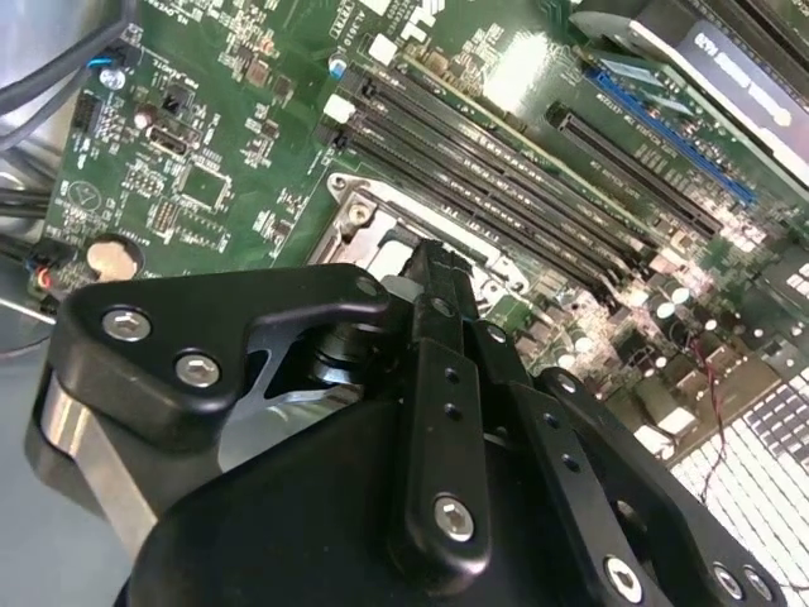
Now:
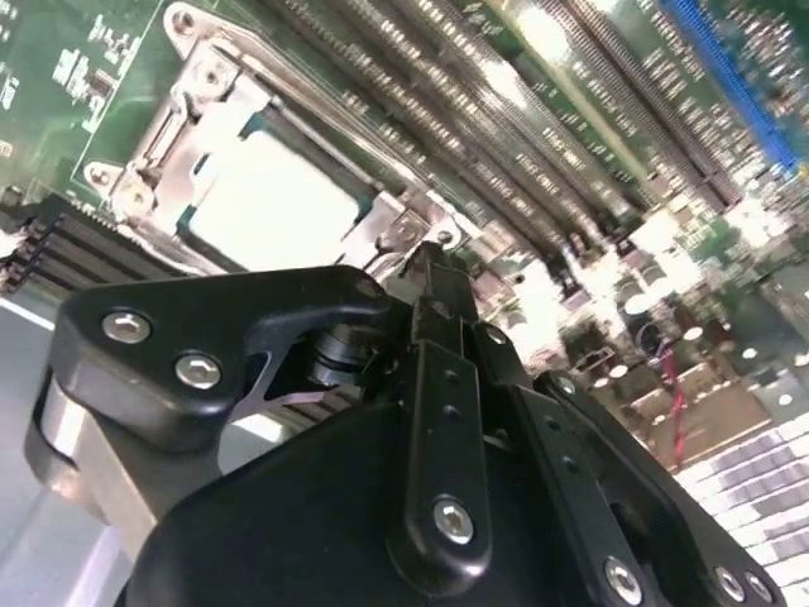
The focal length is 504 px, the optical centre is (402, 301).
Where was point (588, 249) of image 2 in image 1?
[621, 279]
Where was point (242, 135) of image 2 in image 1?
[379, 245]
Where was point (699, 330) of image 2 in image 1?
[715, 322]
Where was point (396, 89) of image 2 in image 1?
[475, 198]
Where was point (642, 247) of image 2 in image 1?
[660, 270]
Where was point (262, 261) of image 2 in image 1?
hidden
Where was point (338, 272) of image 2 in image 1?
on the gripper
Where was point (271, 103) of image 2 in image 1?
[397, 222]
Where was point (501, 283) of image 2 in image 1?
[562, 312]
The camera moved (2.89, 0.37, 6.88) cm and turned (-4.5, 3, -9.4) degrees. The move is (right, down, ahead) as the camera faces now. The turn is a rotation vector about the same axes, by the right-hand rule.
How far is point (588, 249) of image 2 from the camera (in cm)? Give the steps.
In image 1: (621, 279)
Lens distortion: small
Without the rotation = (621, 279) rotated by (4.5, -3, 9.4) degrees = (595, 274)
Disparity in y = 274 - 249 = 25 px
Pixels from centre = 274 - 301 = -27 px
Depth = (focal length · move down - pixels from centre · move ahead) / disparity = (504 · 0.37 - (-27) · 6.88) / 25 = (186.48 - (-185.76)) / 25 = 372.24 / 25 = 14.9 cm
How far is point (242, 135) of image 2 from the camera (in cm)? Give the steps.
In image 1: (379, 245)
Lens distortion: small
Without the rotation = (379, 245) rotated by (4.5, -3, 9.4) degrees = (365, 199)
Disparity in x = 365 - 242 = 123 px
Pixels from centre = 365 - 402 = -37 px
Depth = (focal length · move right - pixels from centre · move ahead) / disparity = (504 · 2.89 - (-37) · 6.88) / 123 = (1456.56 - (-254.56)) / 123 = 1711.12 / 123 = 13.9 cm
